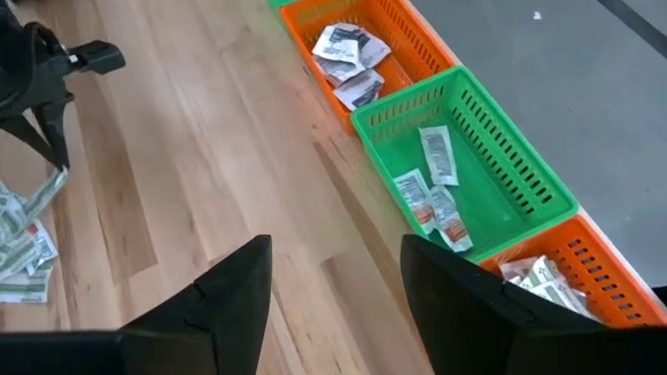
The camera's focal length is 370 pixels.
Q: If the image were cropped to keep only x >= width / 2, would the small white packet at (x=449, y=223) be cut out?
A: no
Q: Swiping the small white packet at (x=449, y=223) away from the gripper: left or right, from the camera's view?
A: right
